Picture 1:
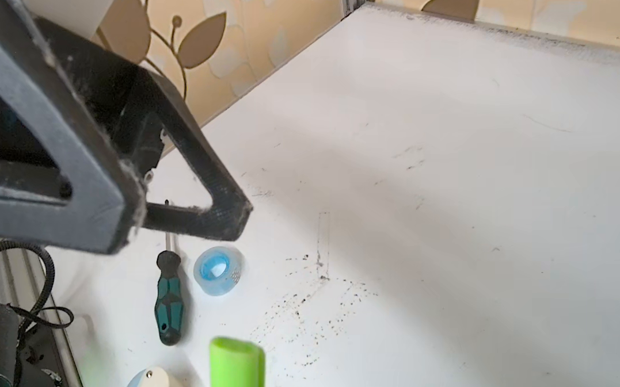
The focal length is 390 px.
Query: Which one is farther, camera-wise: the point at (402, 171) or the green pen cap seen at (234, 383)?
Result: point at (402, 171)
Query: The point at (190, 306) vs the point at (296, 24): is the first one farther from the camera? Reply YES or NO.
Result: NO
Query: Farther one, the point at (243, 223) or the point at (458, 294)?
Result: point at (458, 294)
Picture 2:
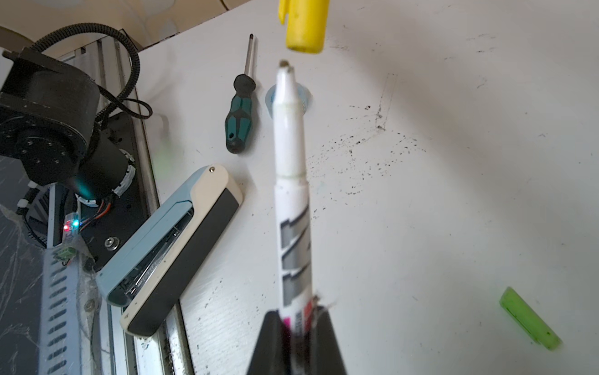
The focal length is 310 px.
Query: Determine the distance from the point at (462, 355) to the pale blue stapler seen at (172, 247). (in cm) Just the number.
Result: 24.8
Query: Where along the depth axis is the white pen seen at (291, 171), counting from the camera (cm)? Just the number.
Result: 8.7
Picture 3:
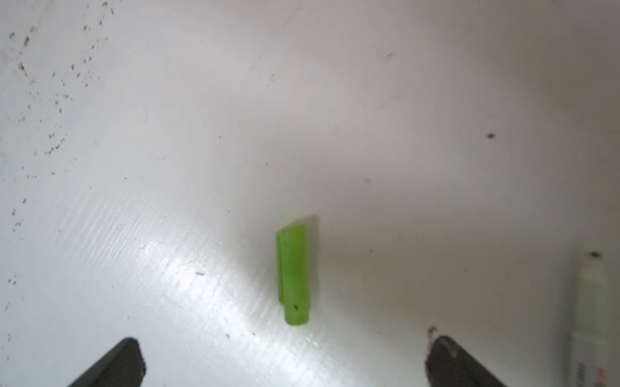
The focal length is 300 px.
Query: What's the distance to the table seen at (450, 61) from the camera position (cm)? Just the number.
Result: 13.8
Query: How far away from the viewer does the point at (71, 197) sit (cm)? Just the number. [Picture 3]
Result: 15.2
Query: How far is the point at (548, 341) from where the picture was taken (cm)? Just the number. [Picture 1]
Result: 34.3
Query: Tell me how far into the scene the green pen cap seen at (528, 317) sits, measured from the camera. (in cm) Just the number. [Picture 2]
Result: 24.5
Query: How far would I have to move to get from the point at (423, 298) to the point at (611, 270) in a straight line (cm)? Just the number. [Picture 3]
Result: 7.4
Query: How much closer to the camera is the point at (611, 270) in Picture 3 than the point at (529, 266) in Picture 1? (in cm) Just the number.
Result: 25.3
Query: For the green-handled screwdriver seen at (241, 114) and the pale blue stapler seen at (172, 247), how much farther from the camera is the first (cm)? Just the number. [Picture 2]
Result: 7.4
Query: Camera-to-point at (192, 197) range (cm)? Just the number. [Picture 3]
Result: 14.7
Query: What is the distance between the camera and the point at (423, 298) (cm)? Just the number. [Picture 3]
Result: 13.9
